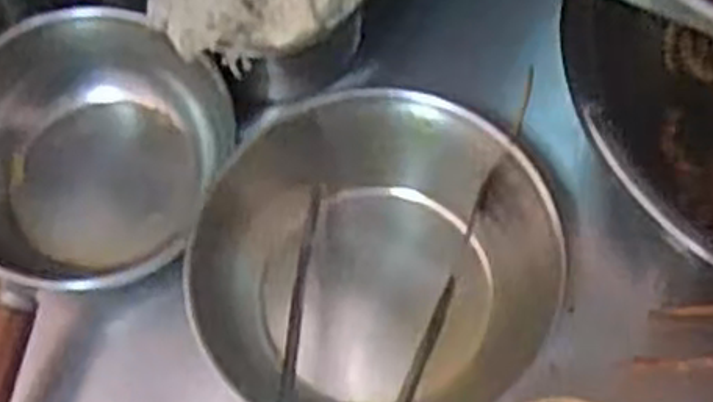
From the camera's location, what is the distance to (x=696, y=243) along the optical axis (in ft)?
1.672

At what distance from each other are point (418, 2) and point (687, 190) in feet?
0.664

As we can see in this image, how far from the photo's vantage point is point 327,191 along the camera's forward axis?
58.0cm

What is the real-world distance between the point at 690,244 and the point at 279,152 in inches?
8.37

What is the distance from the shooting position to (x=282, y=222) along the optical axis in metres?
0.574

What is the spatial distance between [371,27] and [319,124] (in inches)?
4.96

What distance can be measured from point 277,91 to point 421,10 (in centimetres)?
11.1

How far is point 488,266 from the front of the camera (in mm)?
578

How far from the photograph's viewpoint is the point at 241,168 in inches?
21.47

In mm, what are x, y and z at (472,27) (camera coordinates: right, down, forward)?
(73, -109, 672)

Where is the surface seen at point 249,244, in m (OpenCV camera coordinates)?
(-0.057, 0.023, 0.560)

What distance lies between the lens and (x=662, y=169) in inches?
24.12

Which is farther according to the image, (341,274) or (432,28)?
(432,28)

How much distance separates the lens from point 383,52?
67.6 centimetres

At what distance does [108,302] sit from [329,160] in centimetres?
16.4

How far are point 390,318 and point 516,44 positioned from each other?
7.71 inches

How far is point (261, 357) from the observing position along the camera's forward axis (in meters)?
0.567

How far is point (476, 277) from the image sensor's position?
22.85 inches

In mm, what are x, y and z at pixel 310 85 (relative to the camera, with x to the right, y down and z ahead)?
(-28, -70, 642)
